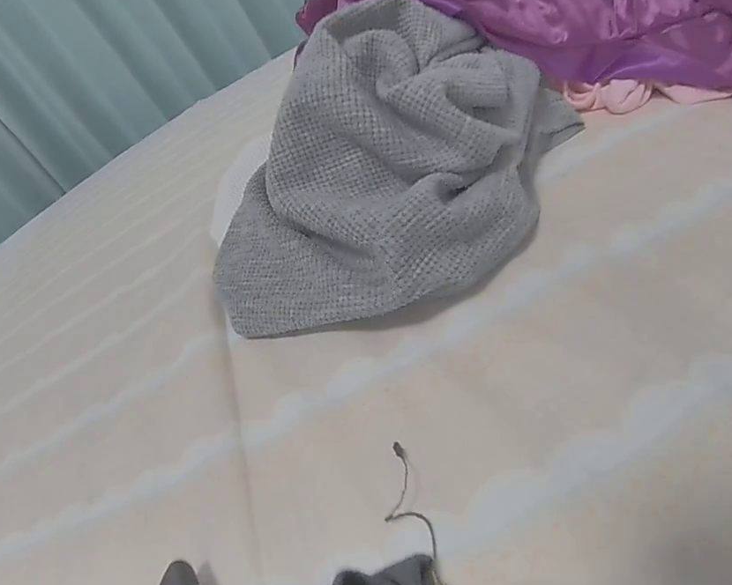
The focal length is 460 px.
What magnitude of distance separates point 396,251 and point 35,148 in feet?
5.018

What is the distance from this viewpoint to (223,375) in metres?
0.224

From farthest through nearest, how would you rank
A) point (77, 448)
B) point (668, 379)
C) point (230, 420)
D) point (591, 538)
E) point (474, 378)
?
1. point (77, 448)
2. point (230, 420)
3. point (474, 378)
4. point (668, 379)
5. point (591, 538)

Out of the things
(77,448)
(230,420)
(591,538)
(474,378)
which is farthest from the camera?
(77,448)

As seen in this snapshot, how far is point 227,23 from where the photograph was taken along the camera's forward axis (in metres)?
1.211

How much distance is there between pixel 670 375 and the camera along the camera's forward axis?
0.481 feet

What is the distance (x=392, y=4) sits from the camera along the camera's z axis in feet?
0.763

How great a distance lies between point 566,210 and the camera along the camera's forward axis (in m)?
0.231

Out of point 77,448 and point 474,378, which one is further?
point 77,448

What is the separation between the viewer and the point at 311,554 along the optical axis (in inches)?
5.43

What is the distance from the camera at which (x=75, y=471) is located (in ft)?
0.693

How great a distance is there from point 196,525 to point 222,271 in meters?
0.146

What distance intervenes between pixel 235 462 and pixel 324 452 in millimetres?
42

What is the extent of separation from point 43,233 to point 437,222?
2.973 feet

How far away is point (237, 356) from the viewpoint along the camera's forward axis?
23.3cm

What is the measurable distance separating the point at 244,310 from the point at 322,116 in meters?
0.104

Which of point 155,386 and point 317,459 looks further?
point 155,386

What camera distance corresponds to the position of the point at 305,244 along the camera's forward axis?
22.1 cm

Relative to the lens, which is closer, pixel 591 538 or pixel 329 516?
pixel 591 538

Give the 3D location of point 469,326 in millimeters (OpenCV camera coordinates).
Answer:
(44, 13, 194)

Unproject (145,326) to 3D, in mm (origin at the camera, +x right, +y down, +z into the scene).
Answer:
(-154, 20, 299)

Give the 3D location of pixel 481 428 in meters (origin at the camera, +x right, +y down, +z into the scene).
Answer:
(0.041, 0.046, 0.156)

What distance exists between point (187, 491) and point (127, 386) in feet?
0.363
